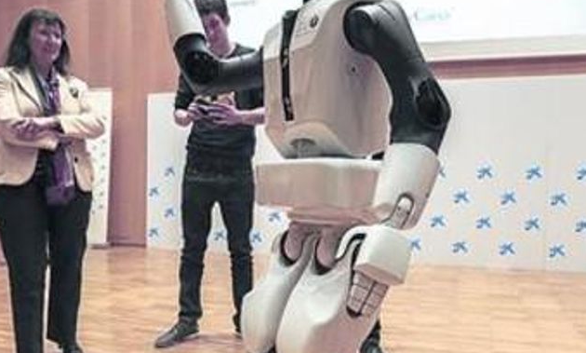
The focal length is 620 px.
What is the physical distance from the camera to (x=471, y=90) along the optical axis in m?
4.98

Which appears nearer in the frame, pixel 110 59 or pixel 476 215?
pixel 476 215

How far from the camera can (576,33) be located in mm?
4674

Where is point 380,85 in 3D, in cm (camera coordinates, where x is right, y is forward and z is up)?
(20, 139, 20)

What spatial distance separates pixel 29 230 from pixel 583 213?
3.96m

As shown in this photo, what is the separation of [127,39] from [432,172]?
224 inches

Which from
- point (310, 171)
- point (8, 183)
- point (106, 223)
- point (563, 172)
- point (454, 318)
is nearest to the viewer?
point (310, 171)

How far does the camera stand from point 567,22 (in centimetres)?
469

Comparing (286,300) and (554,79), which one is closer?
(286,300)

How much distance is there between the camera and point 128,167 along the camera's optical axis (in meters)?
6.33

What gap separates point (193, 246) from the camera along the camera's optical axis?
2.71 metres

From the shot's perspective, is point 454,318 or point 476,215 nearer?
point 454,318

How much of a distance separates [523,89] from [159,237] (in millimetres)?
3551

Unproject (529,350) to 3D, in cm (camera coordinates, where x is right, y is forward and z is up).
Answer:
(103, 264, -76)

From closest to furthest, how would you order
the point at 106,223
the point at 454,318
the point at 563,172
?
the point at 454,318 → the point at 563,172 → the point at 106,223

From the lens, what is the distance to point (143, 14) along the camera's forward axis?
633cm

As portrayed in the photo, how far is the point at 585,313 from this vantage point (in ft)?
10.9

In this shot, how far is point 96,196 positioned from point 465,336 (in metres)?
4.38

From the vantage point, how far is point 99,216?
621 cm

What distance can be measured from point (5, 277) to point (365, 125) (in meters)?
3.96

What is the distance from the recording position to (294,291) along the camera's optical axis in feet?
4.35

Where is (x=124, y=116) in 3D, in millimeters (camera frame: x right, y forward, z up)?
(-1702, 6370, 596)

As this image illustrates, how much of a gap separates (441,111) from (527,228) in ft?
12.9
